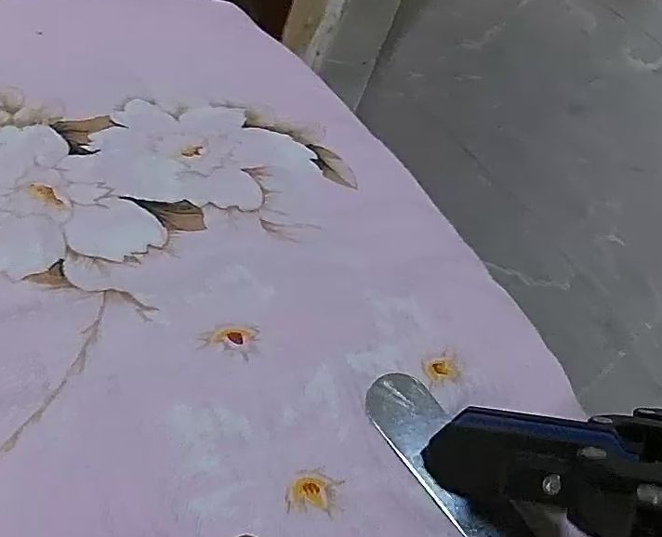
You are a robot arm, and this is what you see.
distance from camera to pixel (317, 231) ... 22 centimetres
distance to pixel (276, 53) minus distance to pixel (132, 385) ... 21 centimetres
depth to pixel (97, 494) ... 12 centimetres
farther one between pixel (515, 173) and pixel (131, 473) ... pixel (515, 173)
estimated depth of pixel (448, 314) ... 22 centimetres
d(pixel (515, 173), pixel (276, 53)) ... 47 centimetres
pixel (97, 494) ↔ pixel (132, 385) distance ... 3 centimetres
